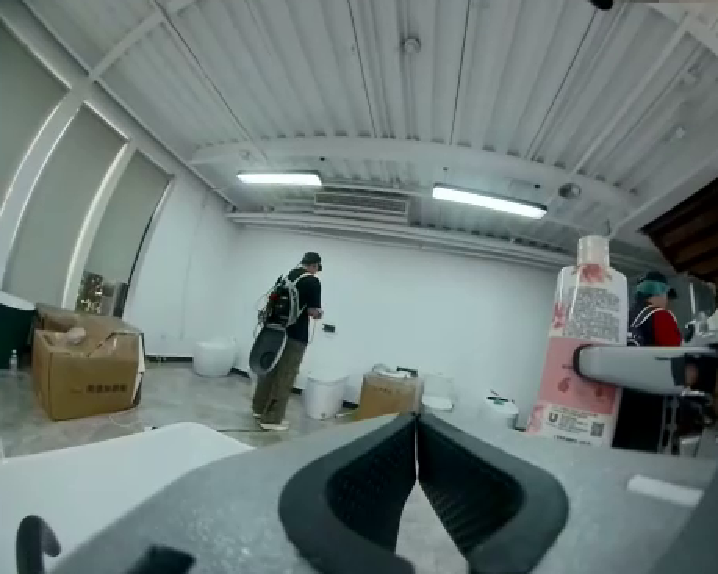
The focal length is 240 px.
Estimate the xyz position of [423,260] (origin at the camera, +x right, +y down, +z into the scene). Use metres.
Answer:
(0.963, -0.416, 3.493)

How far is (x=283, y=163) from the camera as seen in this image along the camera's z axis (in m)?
2.959

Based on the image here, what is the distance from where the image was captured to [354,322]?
137.78 inches

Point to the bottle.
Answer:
(559,383)

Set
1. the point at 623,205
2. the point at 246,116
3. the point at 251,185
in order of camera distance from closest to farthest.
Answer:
the point at 623,205
the point at 246,116
the point at 251,185

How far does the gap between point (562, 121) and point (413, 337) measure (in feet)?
9.910

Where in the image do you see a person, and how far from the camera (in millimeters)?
[294, 340], 2246 millimeters

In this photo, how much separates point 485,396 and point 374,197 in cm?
312.2

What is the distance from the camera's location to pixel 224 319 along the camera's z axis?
404.9 centimetres

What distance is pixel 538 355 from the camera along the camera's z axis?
272.6 centimetres

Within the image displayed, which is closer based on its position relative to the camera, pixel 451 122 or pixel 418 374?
pixel 451 122

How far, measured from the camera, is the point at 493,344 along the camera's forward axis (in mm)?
2946

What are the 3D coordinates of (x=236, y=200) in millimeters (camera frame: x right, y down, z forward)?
(-2173, -1494, 4005)

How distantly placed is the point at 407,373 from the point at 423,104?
9.837 feet

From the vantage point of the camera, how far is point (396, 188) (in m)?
2.624

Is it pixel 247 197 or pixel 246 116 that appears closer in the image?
pixel 246 116

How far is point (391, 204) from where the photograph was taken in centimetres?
292.7

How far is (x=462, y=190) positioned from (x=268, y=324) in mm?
2259

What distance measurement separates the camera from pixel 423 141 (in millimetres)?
2051
